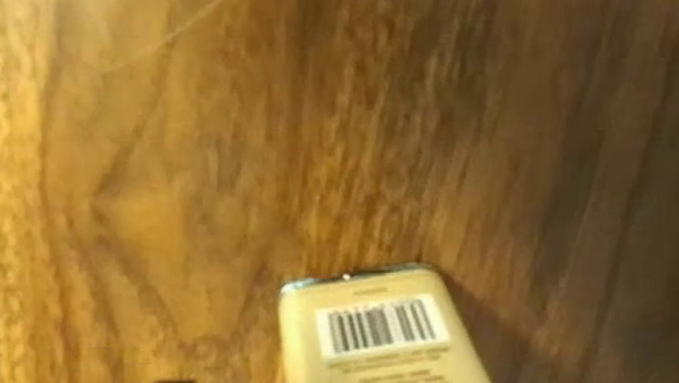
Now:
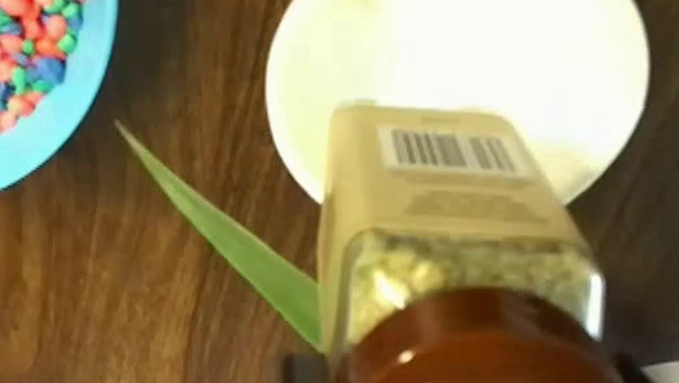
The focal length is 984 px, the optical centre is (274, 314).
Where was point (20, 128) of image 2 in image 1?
out of view
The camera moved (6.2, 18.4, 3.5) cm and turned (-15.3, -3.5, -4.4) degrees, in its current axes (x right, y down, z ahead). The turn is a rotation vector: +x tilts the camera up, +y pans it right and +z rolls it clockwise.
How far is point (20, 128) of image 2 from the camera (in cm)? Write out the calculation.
In image 1: out of view, so can't triangulate
Depth by eye: about 31.9 cm
